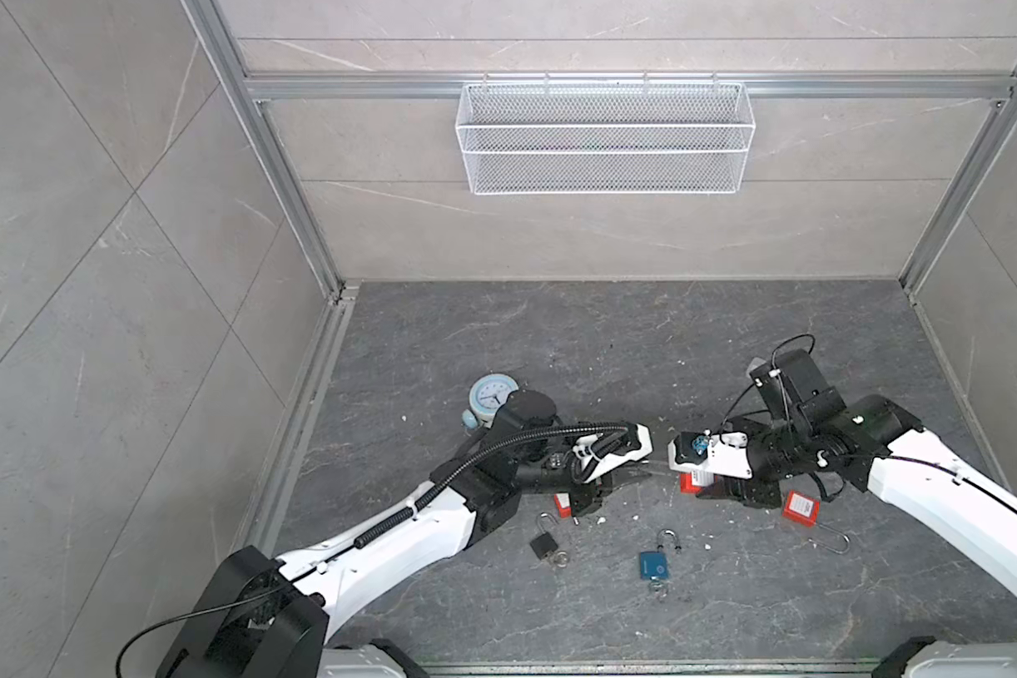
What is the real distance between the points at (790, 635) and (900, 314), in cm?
66.9
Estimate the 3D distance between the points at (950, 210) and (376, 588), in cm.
112.2
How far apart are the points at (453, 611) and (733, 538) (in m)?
0.41
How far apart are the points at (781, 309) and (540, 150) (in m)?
0.56
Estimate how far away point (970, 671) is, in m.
0.56
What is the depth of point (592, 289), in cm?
122.9
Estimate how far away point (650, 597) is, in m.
0.84
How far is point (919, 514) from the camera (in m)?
0.53
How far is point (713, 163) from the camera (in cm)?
100.0
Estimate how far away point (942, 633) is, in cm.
82.1
